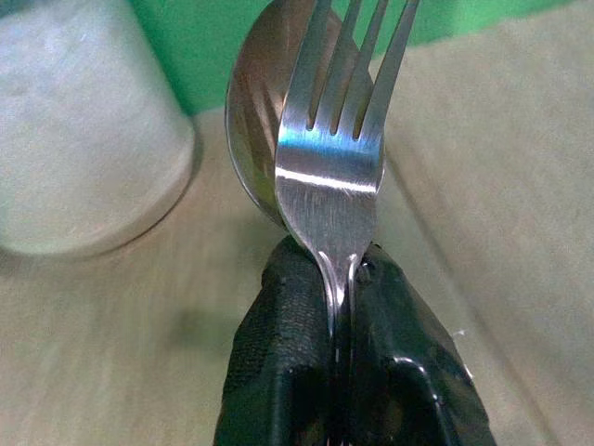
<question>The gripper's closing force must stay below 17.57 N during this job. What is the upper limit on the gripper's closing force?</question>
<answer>17.57 N</answer>
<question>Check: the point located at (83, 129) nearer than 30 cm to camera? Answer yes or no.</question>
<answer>Yes</answer>
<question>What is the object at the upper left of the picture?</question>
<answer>A whitish, rounded container or roll</answer>
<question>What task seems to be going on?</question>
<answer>Picking up or moving cutlery</answer>
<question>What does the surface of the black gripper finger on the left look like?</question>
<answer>It has a fine, woven-looking texture.</answer>
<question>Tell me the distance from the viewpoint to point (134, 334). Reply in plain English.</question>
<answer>About 15.7 cm from the camera.</answer>
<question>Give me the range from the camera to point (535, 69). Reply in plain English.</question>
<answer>That's 20.8 cm.</answer>
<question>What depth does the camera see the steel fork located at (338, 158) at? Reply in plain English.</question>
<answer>9.8 cm from the camera.</answer>
